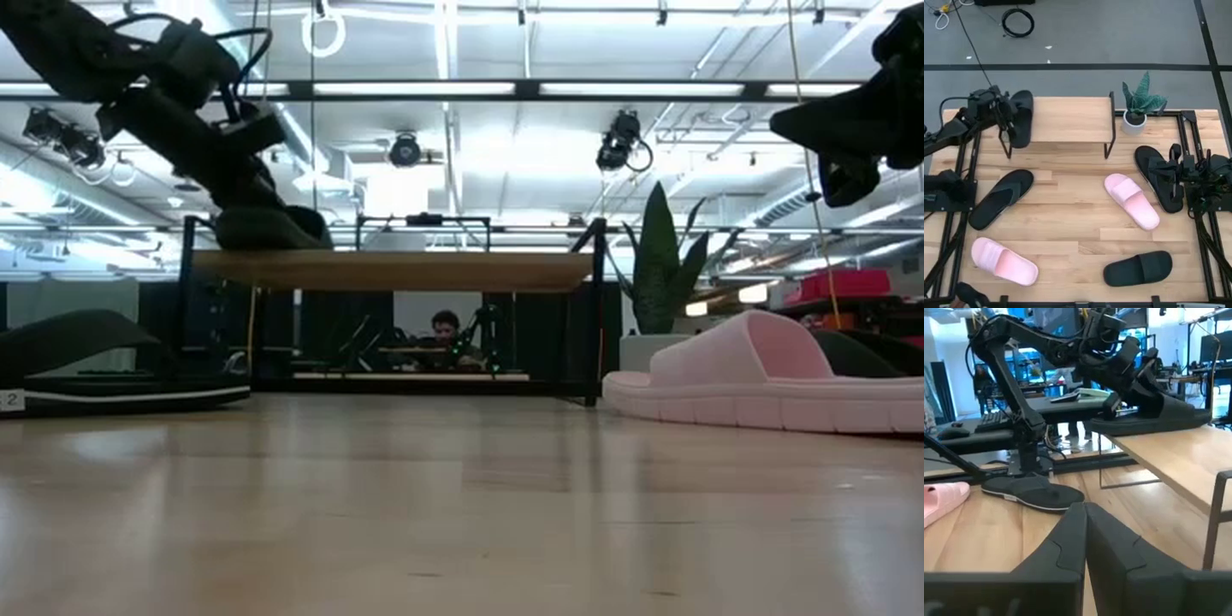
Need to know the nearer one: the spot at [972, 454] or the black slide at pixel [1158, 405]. the black slide at pixel [1158, 405]
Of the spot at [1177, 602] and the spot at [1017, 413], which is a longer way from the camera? the spot at [1017, 413]
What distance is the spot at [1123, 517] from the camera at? 528 millimetres
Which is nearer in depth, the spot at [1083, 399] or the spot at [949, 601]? the spot at [949, 601]
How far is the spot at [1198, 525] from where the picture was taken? 490 millimetres
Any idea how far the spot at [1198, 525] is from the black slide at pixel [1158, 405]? 237 millimetres
